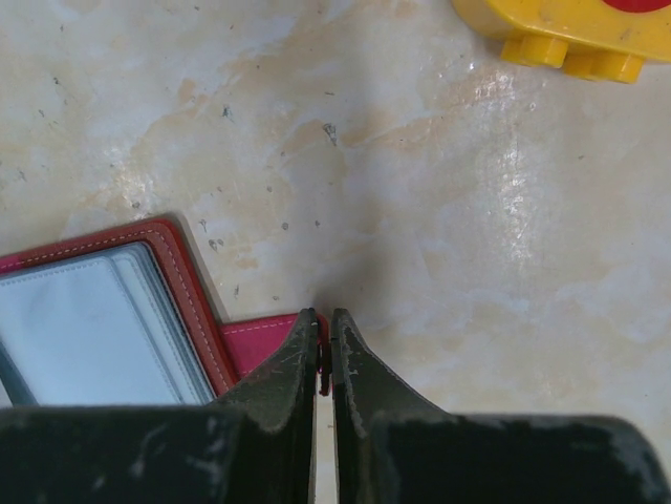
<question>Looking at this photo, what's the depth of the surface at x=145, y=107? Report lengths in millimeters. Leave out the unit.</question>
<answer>133</answer>
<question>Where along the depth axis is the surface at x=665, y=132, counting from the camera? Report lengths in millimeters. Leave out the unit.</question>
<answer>121</answer>
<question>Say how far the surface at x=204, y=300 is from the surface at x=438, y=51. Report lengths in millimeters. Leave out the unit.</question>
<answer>105</answer>
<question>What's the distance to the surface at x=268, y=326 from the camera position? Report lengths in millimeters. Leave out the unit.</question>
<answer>155</answer>
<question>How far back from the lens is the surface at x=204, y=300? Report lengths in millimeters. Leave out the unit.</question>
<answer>154</answer>
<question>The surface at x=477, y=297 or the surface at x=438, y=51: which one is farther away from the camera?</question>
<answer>surface at x=477, y=297</answer>
